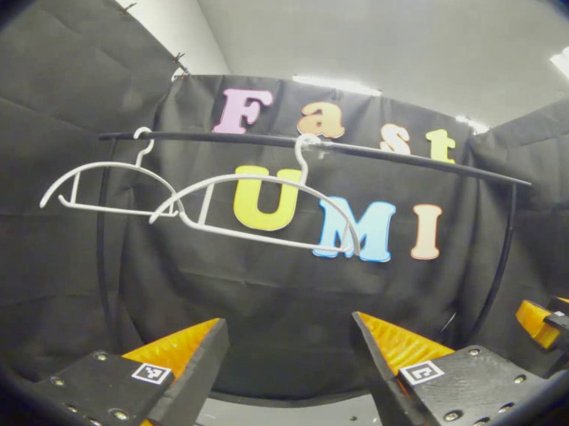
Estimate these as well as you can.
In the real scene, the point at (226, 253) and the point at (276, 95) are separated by 97 centimeters, point to point.
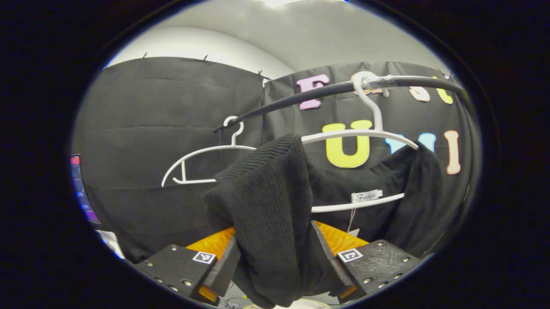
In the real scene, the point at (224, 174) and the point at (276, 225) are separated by 7 centimeters, point to point.
